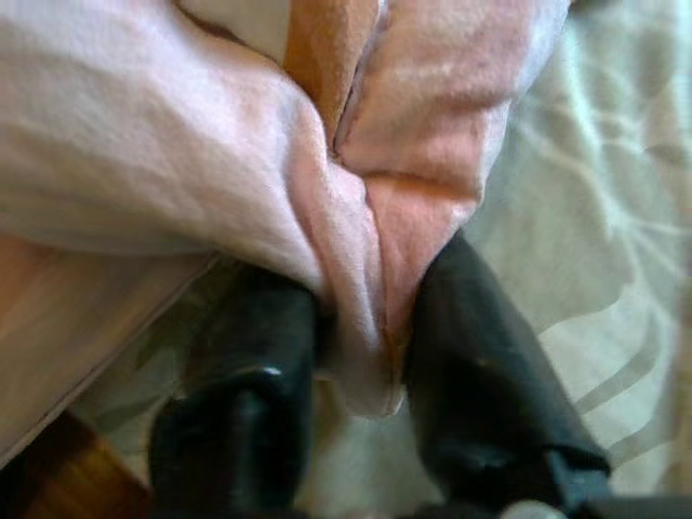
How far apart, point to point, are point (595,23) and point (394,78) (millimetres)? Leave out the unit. 93
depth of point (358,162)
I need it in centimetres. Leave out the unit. 7.2
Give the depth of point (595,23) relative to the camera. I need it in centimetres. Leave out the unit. 12.1
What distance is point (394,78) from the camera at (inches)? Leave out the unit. 2.6
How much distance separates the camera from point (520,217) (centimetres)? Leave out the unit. 10.2
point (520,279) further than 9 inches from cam no
